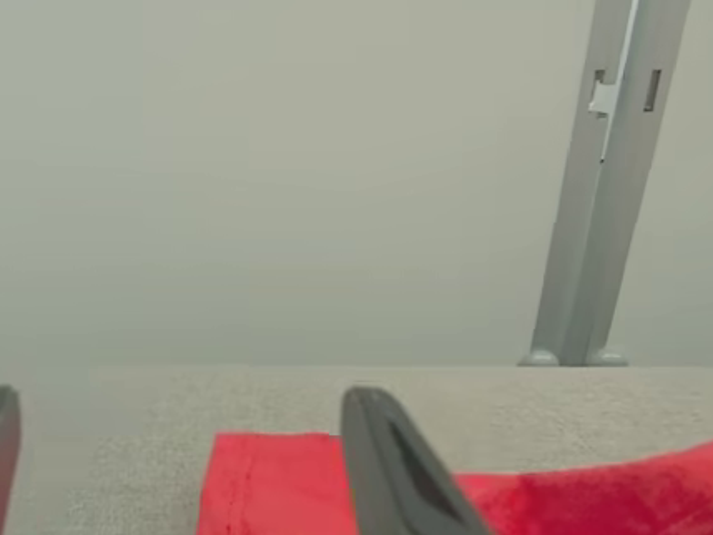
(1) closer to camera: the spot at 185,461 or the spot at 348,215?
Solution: The spot at 185,461.
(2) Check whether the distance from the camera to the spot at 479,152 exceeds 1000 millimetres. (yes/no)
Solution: No.
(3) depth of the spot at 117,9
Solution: 668 millimetres.
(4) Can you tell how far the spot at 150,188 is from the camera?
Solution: 719 millimetres.
